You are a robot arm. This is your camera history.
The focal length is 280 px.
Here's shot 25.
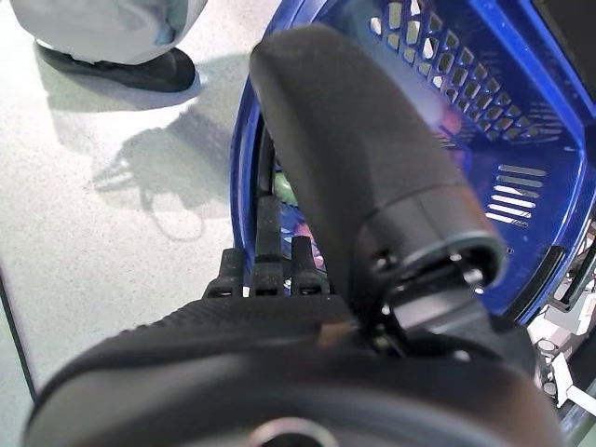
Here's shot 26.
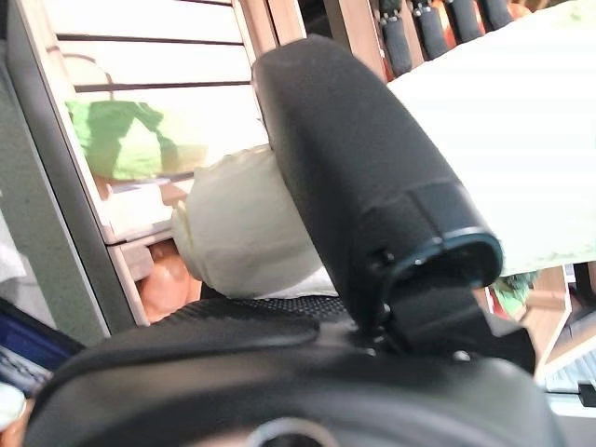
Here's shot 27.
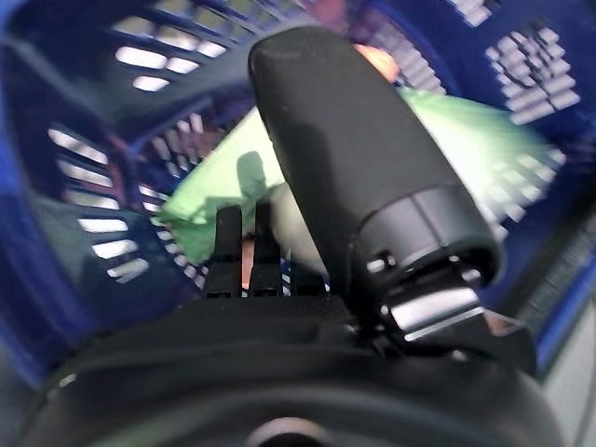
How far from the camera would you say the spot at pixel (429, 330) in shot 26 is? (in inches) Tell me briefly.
It's 2.2 inches away.

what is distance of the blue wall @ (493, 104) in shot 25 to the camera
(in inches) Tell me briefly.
The depth is 13.9 inches.

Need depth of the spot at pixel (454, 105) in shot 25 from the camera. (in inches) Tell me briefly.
15.0 inches, roughly.

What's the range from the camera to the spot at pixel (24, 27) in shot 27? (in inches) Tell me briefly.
5.1 inches.

